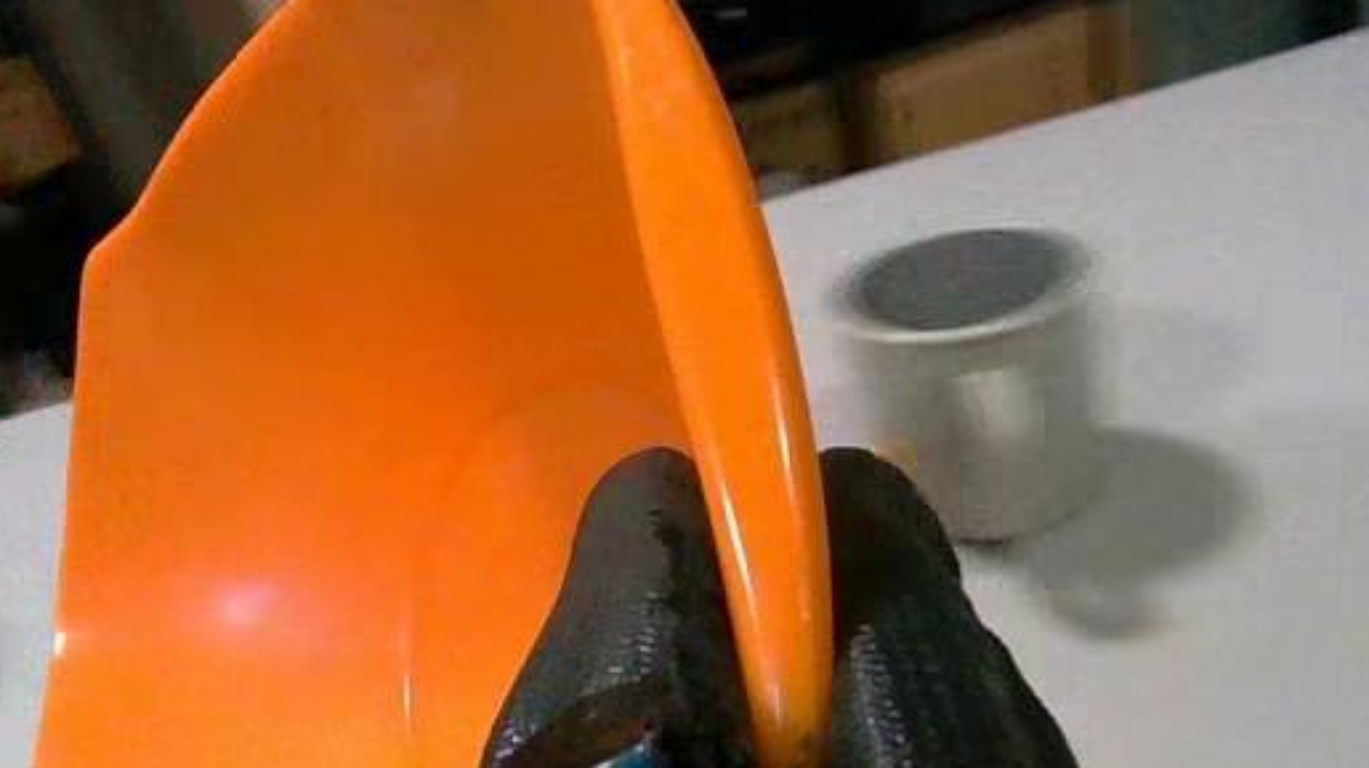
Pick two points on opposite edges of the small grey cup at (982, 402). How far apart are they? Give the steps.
Real span ≈ 10.2 cm
Endpoints: (954, 233), (1006, 540)
Span in pixels = √((1006 − 954)² + (540 − 233)²) = 311 px
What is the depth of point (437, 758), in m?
0.190
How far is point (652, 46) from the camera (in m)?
0.081
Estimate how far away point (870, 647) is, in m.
0.063
